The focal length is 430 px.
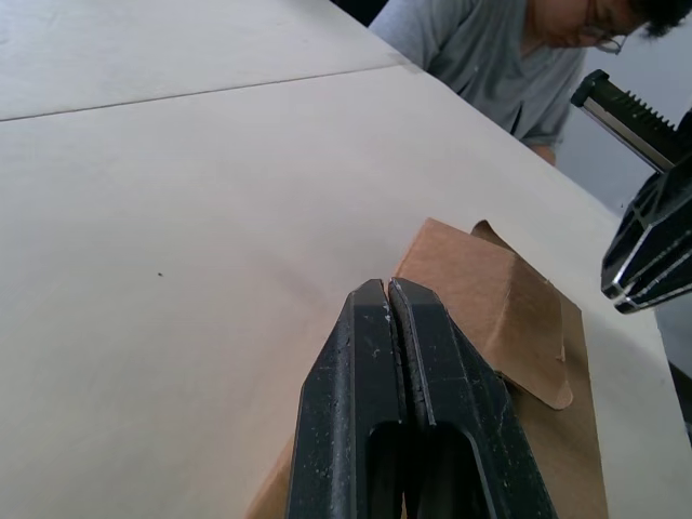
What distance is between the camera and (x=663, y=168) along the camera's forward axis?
6.03 inches

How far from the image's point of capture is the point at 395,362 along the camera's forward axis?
66 millimetres

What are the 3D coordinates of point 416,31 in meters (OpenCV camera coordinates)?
(0.123, -0.391, 0.733)

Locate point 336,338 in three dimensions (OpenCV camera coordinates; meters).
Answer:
(-0.002, 0.014, 0.072)

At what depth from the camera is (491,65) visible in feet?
2.663

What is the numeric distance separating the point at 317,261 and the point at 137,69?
6.04 inches

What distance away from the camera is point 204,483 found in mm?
107

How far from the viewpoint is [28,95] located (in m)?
0.180

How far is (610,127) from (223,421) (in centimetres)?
17.4

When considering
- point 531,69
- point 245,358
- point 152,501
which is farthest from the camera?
point 531,69

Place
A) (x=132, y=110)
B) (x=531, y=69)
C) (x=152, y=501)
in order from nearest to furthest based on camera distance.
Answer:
1. (x=152, y=501)
2. (x=132, y=110)
3. (x=531, y=69)

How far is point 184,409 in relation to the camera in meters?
0.120

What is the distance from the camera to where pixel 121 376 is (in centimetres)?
11.9

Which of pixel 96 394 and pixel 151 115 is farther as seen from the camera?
pixel 151 115

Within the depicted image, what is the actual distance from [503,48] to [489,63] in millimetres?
35

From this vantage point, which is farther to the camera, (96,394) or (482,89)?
(482,89)

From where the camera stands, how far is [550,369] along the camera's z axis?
0.112 meters

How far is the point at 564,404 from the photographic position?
0.350ft

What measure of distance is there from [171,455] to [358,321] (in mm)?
72

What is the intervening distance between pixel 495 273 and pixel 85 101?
0.196 m

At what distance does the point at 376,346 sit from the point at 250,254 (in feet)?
0.390

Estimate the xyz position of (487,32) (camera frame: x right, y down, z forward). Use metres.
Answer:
(0.259, -0.413, 0.775)

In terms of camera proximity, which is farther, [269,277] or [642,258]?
[269,277]
